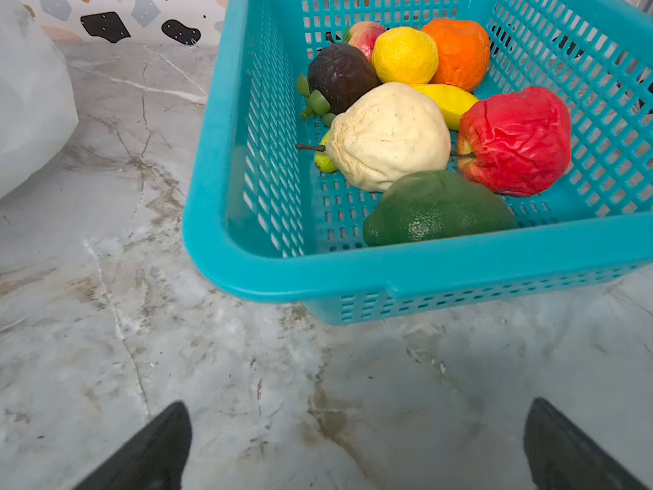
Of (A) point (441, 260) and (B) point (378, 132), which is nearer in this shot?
(A) point (441, 260)

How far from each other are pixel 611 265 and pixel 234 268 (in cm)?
11.5

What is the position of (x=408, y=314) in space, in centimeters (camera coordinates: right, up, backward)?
(5.0, -3.9, -20.4)

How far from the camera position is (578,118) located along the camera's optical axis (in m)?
0.227

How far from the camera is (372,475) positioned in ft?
0.534

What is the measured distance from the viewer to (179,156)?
0.994 ft

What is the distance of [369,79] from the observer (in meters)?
0.280

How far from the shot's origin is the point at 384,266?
101mm

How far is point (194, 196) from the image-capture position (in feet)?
0.400

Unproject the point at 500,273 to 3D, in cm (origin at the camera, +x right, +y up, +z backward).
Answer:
(5.2, -0.8, -9.7)

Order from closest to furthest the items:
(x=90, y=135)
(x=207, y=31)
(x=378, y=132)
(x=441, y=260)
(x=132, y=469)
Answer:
(x=132, y=469) → (x=441, y=260) → (x=378, y=132) → (x=90, y=135) → (x=207, y=31)

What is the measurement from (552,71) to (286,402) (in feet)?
0.965

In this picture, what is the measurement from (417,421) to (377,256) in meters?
0.111

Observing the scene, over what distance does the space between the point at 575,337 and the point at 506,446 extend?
75 millimetres

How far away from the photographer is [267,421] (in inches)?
7.08

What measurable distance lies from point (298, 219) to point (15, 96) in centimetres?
22.3

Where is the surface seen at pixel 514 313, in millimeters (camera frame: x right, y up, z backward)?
(115, -39, -199)

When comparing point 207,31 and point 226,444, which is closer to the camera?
point 226,444

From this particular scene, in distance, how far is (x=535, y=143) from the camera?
7.80 inches

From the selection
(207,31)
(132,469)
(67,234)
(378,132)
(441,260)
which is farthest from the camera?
(207,31)

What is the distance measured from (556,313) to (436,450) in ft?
0.350

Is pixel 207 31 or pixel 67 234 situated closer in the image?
pixel 67 234

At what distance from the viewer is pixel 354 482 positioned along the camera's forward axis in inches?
6.39
